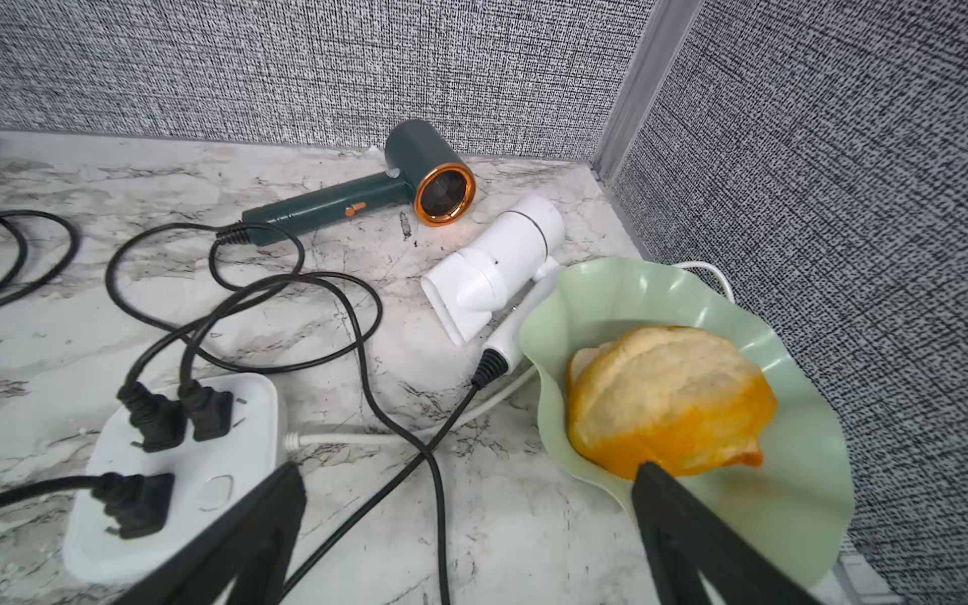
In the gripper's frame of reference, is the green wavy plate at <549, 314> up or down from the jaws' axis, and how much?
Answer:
0.049 metres down
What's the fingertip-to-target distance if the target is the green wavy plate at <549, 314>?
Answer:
around 0.195 metres
